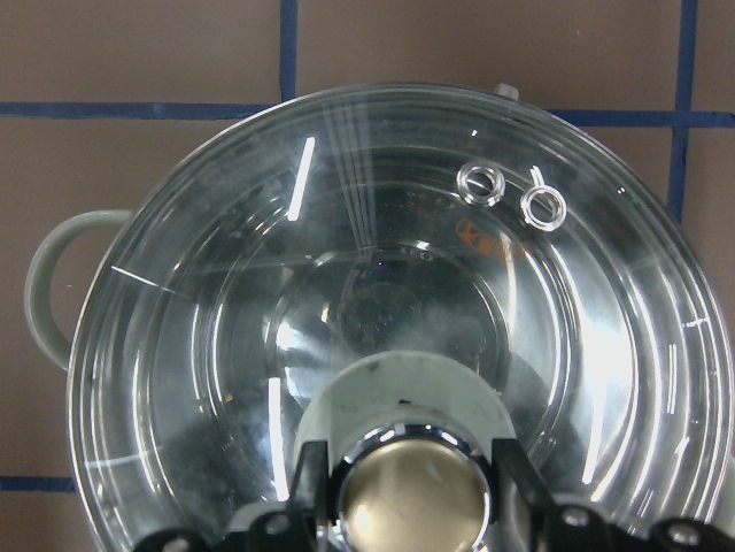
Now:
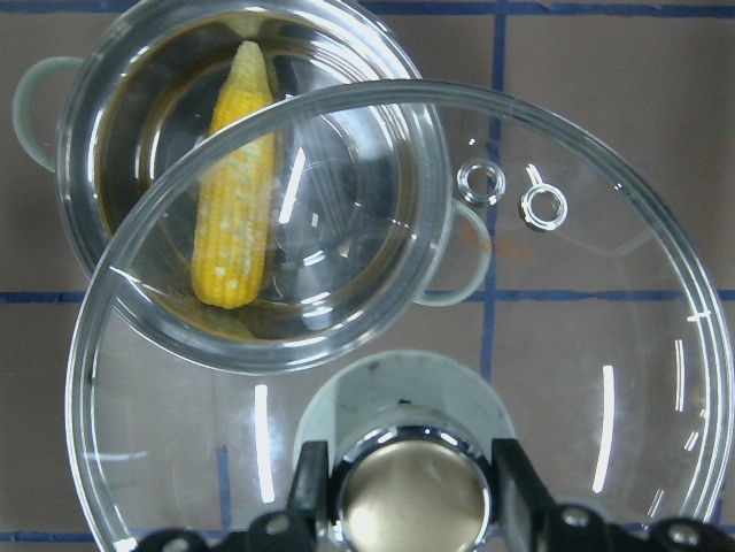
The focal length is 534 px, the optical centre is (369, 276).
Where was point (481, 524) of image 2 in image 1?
moved
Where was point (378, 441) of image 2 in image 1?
moved
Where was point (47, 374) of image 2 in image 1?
out of view
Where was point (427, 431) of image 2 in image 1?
moved
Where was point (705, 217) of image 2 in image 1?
out of view
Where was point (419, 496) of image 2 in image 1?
moved
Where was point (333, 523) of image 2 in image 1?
moved
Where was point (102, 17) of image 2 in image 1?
[152, 123]
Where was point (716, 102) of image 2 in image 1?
out of view
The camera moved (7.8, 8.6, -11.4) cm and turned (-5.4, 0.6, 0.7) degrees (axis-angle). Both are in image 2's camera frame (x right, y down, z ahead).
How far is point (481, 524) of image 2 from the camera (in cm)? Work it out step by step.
Same point in image 1: it moved, so can't triangulate
Estimated depth ≈ 13.9 cm
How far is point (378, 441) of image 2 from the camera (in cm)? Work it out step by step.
Same point in image 1: it moved, so can't triangulate
Estimated depth ≈ 14.1 cm
